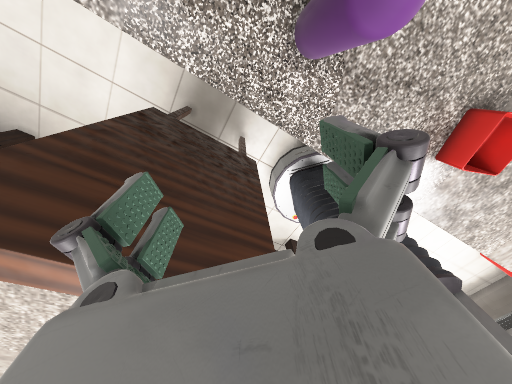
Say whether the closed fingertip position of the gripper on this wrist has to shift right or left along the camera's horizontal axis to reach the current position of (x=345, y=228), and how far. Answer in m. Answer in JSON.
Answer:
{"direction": "right", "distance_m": 0.030}

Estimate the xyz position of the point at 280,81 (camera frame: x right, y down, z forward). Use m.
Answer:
(0.054, -0.244, 0.406)

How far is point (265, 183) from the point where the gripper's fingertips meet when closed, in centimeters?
143.5

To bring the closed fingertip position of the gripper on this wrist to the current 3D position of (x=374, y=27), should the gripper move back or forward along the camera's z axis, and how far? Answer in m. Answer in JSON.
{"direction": "forward", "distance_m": 0.066}

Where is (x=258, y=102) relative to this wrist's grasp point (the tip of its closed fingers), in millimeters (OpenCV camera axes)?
(16, -198, 295)

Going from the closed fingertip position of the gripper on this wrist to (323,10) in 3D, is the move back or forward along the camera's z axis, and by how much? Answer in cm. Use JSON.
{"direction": "forward", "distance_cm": 10.9}

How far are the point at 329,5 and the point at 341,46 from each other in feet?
0.171

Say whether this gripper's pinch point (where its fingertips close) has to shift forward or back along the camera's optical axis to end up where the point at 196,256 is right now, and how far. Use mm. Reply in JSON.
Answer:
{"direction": "forward", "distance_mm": 165}

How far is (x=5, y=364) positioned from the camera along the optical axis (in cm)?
96.4

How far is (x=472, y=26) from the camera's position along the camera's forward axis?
38.2 centimetres

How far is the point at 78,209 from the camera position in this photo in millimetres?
255

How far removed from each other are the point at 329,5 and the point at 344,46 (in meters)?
0.053

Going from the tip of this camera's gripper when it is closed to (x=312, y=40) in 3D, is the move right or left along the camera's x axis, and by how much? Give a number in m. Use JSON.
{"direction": "right", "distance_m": 0.102}

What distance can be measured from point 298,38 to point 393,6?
0.697 ft

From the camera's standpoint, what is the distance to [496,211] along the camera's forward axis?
0.666 meters

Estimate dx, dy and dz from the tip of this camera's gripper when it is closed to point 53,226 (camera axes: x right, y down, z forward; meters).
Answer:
(-0.236, 0.050, 0.094)

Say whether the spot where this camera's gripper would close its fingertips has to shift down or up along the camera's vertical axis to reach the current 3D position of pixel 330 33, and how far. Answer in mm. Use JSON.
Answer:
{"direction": "up", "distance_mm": 203}

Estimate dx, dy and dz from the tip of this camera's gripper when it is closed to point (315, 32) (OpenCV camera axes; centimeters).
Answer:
(9.9, -23.2, 14.8)

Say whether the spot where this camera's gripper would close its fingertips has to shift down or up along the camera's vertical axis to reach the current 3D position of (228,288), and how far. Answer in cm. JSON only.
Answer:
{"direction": "down", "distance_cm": 2.7}

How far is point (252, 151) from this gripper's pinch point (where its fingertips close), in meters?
1.315
